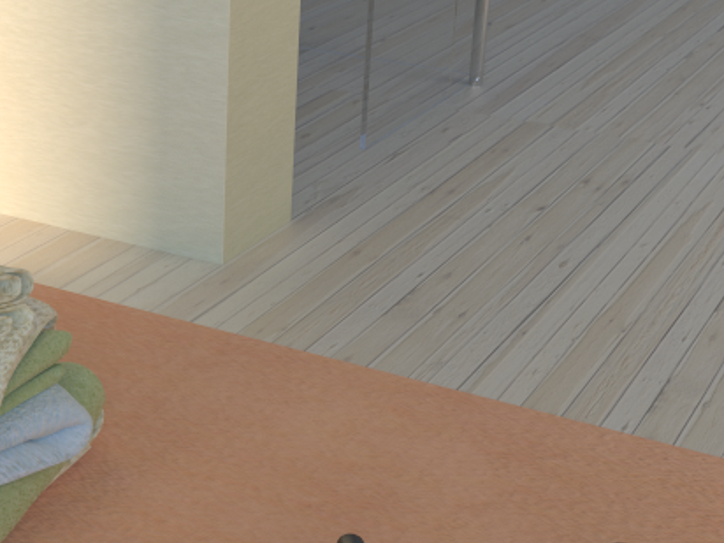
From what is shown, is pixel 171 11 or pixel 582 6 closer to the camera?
pixel 171 11

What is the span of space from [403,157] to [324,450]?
0.99m

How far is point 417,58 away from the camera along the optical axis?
8.54ft

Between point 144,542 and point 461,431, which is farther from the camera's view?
point 461,431

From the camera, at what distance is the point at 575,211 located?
90.8 inches

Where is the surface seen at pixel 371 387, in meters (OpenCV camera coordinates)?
(0.01, 0.13, 1.73)

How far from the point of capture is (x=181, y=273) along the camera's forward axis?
6.58 ft

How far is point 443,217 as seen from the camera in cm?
226

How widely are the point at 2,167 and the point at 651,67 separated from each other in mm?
1453

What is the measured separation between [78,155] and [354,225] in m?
0.40

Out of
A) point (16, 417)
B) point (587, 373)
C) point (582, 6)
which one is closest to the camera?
point (16, 417)

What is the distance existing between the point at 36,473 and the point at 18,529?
0.05m

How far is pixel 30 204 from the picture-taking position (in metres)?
2.14

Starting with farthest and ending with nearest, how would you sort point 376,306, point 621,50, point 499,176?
1. point 621,50
2. point 499,176
3. point 376,306

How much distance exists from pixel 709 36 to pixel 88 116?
68.3 inches

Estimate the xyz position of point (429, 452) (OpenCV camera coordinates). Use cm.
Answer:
(7, 18, 160)

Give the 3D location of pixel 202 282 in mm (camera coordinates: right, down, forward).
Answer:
(-203, 13, 1981)

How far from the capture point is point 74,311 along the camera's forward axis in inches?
73.4

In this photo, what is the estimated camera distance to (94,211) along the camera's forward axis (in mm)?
2098

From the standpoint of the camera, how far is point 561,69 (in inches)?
121

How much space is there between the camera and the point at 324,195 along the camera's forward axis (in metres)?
2.31

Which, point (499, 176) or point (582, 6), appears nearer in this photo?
point (499, 176)

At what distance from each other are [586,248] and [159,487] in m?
0.87
